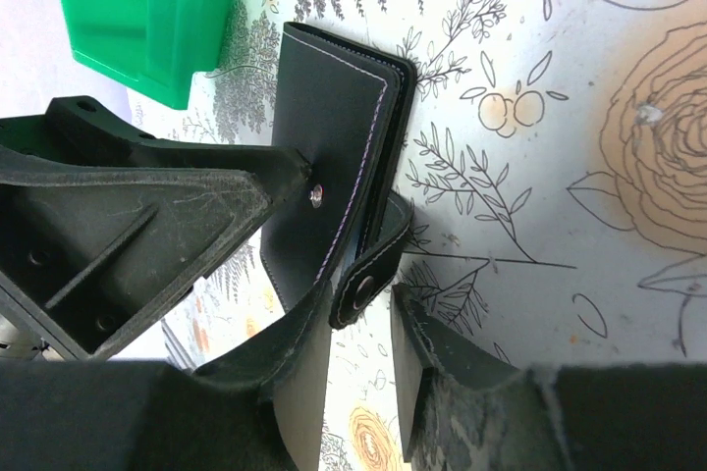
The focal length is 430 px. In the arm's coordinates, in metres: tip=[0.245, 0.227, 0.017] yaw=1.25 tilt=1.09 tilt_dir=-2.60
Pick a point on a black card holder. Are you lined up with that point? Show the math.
Black card holder: at (332, 237)
Going straight down, the gripper lands at: (391, 284)
Offset right in the picture ≈ -0.015 m
Offset up in the picture ≈ 0.017 m
Picture right, in the arm's axes = (cos(yaw), sin(yaw)) = (cos(1.25), sin(1.25)) = (0.315, 0.949)
Picture up, in the arm's axes = (-sin(yaw), cos(yaw)) = (-0.949, 0.315)
Move = offset right × picture right + offset up × picture up = -0.015 × (0.315, 0.949) + 0.017 × (-0.949, 0.315) = (-0.021, -0.009) m
Goal = tip + move = (0.245, 0.227) + (-0.021, -0.009) = (0.224, 0.218) m
Length of the move = √((-0.021)² + (-0.009)²) = 0.023 m
Lined up (within 0.02 m)? 0.023 ≥ 0.02, so no
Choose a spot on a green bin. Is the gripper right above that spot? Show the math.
Green bin: at (152, 36)
Going straight down, the gripper lands at: (391, 284)
Offset right in the picture ≈ -0.155 m
Offset up in the picture ≈ 0.105 m
Picture right, in the arm's axes = (cos(yaw), sin(yaw)) = (cos(1.25), sin(1.25)) = (0.315, 0.949)
Picture up, in the arm's axes = (-sin(yaw), cos(yaw)) = (-0.949, 0.315)
Move = offset right × picture right + offset up × picture up = -0.155 × (0.315, 0.949) + 0.105 × (-0.949, 0.315) = (-0.148, -0.114) m
Goal = tip + move = (0.245, 0.227) + (-0.148, -0.114) = (0.097, 0.113) m
Length of the move = √((-0.148)² + (-0.114)²) = 0.187 m
Lined up (within 0.02 m)? 0.187 ≥ 0.02, so no
